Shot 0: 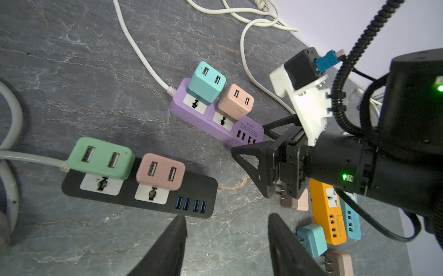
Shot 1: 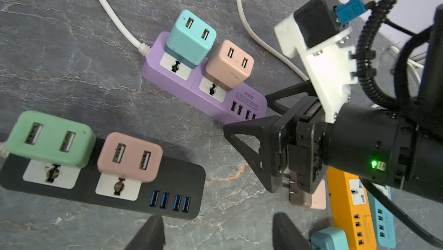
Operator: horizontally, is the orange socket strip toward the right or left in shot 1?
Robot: right
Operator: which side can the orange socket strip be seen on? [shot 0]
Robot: right
